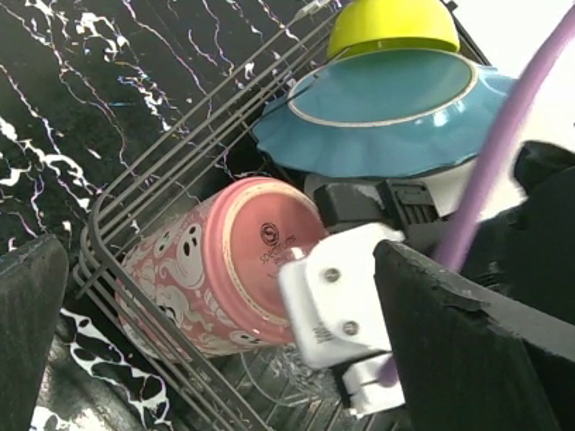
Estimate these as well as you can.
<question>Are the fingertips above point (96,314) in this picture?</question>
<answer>Yes.</answer>
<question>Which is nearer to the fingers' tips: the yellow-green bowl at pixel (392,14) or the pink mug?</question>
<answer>The pink mug.</answer>
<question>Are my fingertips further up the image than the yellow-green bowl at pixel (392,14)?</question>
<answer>No.</answer>
